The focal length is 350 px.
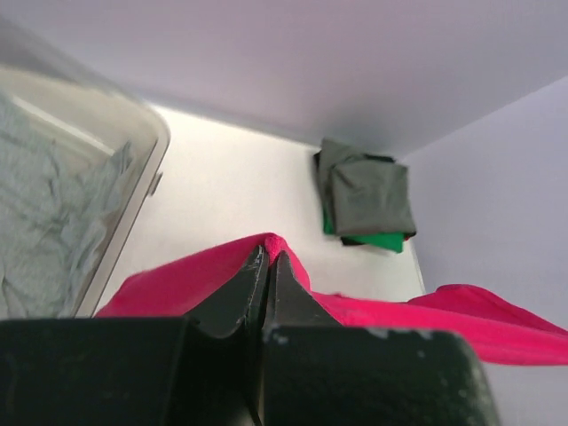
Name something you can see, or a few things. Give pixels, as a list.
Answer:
- cloth (390, 311)

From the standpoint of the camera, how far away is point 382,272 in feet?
2.728

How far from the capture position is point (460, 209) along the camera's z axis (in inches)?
35.91

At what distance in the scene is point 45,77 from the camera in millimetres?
460

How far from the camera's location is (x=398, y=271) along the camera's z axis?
0.873 metres

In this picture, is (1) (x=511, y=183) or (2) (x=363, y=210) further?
(1) (x=511, y=183)

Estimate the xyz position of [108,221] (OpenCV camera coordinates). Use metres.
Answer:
(-0.207, 0.005, 0.415)

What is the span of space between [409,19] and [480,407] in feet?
1.940

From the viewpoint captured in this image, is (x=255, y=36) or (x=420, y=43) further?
(x=420, y=43)

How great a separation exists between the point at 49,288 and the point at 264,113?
0.462 m

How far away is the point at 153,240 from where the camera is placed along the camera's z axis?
51.3 cm

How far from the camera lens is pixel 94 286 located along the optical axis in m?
0.369

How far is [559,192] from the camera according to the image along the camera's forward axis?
29.54 inches

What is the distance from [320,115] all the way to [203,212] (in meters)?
0.324

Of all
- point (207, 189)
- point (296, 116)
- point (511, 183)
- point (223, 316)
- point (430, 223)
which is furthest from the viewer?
point (430, 223)

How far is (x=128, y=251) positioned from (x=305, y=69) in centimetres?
39.7

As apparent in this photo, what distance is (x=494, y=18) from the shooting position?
532 millimetres

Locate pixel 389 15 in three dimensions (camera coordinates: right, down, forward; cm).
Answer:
(15.2, -28.6, 49.0)
